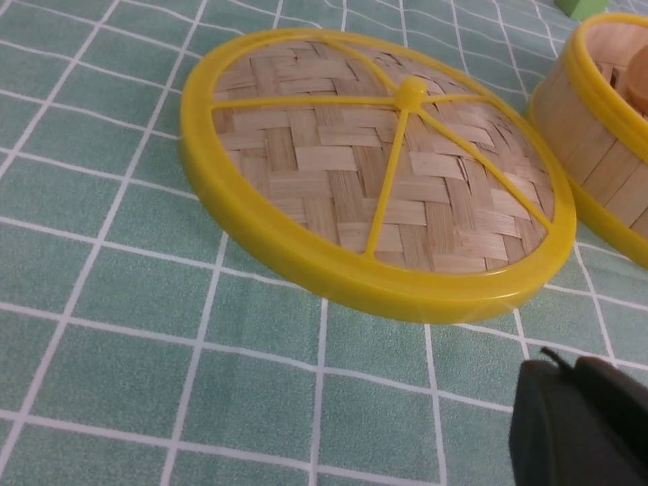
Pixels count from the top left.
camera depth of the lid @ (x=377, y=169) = 29 cm
